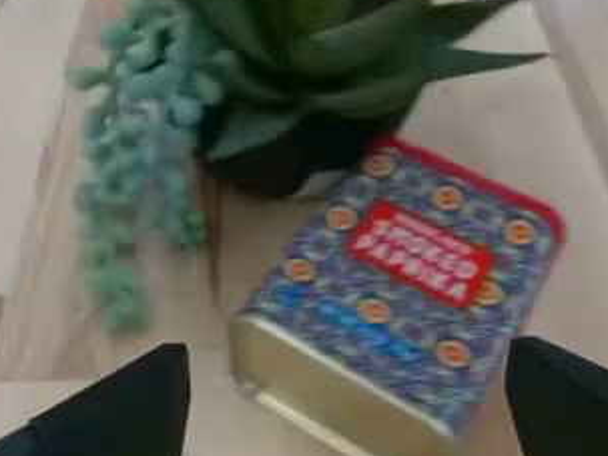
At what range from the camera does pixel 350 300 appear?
17.0cm

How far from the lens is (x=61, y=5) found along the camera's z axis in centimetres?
31.7

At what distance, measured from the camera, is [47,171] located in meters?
0.250

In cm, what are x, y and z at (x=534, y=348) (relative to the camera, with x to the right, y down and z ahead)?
(3.5, 1.9, 9.9)

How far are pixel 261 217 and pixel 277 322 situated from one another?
82mm

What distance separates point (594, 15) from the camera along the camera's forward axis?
336 millimetres

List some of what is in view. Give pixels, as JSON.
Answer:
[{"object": "potted succulent", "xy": [293, 39]}]

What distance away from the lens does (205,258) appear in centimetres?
22.9

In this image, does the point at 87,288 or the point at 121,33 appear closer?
the point at 121,33

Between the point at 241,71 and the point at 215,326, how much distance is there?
0.268ft

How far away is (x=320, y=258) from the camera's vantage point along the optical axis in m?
0.178

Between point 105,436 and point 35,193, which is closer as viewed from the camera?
point 105,436

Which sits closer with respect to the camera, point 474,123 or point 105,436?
point 105,436

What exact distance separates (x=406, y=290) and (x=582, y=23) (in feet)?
0.749

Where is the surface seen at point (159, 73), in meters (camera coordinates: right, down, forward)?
(-0.041, -0.043, 0.185)

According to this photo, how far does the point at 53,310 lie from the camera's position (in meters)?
0.212

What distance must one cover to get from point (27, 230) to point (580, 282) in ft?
0.652

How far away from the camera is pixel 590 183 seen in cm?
26.2
